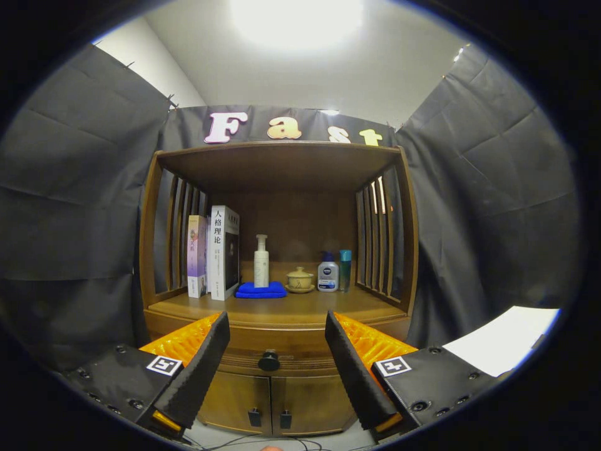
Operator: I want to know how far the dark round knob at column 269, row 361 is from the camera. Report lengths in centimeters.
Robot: 26.0 centimeters
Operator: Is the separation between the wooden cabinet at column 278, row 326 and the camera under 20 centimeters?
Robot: no
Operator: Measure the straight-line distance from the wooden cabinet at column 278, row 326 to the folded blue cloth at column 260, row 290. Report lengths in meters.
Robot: 0.192 meters
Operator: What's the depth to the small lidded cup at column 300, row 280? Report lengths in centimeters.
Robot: 54.6 centimeters
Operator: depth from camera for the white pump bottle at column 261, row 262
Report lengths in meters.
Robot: 0.560 meters
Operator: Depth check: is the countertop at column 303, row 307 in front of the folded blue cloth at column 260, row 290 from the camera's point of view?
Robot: yes
